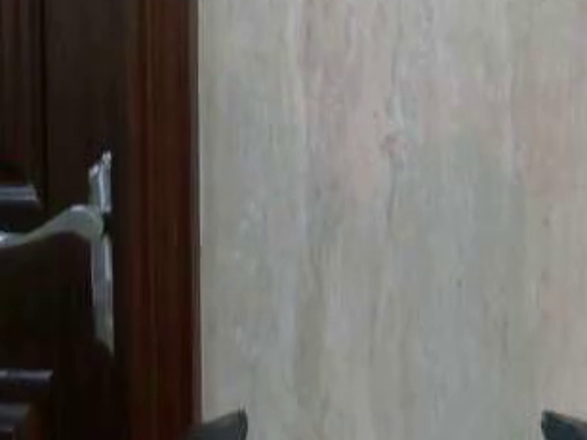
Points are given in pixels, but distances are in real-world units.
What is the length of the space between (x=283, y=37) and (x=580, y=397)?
0.307 meters

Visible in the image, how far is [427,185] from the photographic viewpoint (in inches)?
18.24

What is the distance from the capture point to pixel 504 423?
0.462m

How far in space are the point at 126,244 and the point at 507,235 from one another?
0.962ft

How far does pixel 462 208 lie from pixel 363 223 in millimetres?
76

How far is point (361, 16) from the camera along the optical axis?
46.6 cm

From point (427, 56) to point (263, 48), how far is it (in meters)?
0.125

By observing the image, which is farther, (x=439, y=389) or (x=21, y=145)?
(x=21, y=145)

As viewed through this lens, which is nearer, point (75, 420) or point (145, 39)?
point (145, 39)

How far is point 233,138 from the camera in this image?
0.489 m

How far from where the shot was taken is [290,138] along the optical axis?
481 millimetres

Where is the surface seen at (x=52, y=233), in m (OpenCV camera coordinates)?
(-0.210, 0.009, 0.573)

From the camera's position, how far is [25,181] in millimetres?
627

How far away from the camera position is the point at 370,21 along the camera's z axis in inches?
18.29

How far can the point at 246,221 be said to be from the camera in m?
0.491

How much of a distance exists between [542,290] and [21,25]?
50.5 centimetres

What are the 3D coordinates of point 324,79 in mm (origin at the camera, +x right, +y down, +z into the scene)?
(25, -81, 473)

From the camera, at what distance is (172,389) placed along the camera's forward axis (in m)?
0.487

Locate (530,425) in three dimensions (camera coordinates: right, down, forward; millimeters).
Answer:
(183, 119, 460)

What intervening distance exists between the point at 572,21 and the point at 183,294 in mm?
328
